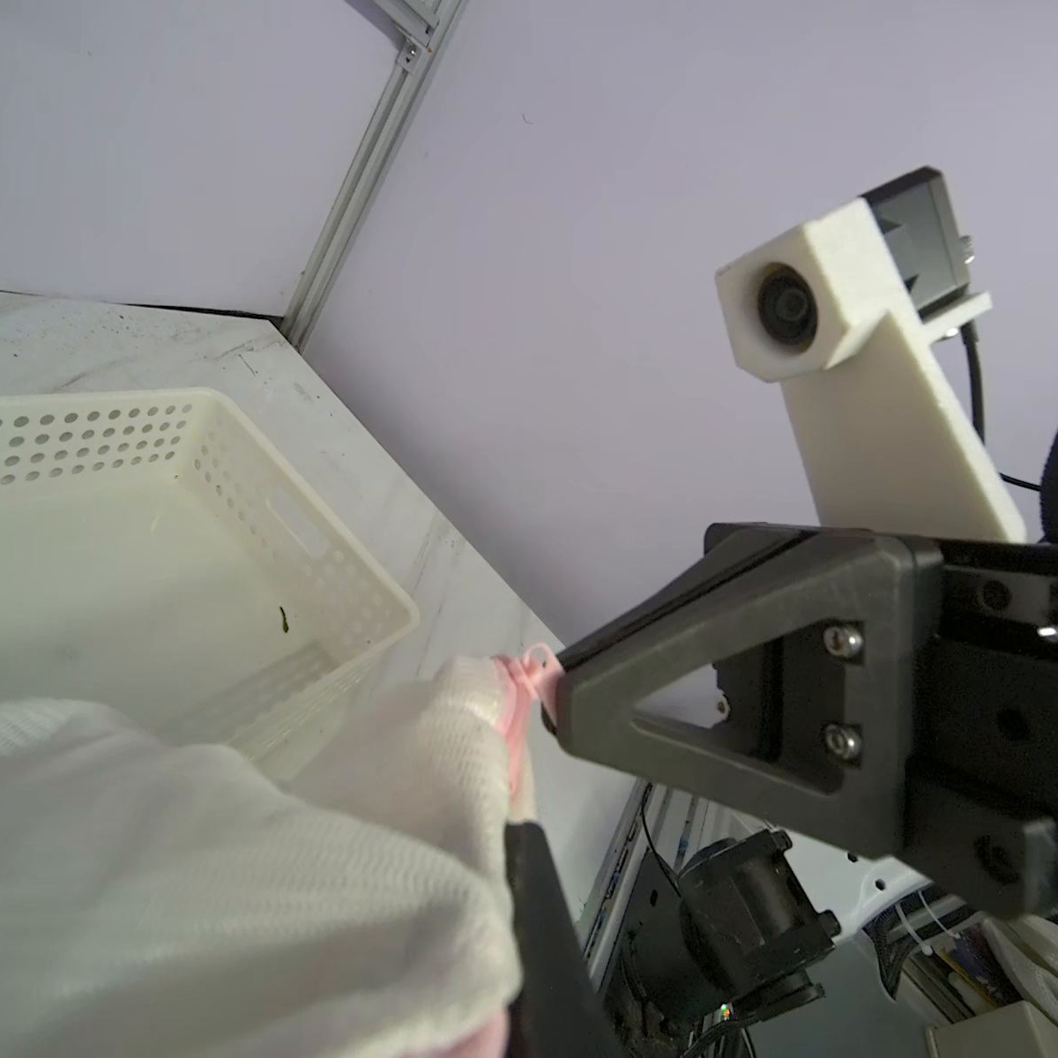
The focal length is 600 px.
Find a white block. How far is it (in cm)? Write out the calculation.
Location: (887, 383)
Edges: (806, 224), (972, 538)
Span in the image = sqrt((972 - 806)^2 + (538 - 224)^2) = 355 px
Physical span: about 7.9 cm
Depth = focal length * physical span / span in the image = 600 * 7.9 / 355 = 13.4 cm
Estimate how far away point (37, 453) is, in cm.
39.4
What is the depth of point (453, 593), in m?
0.645
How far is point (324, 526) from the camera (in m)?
0.465
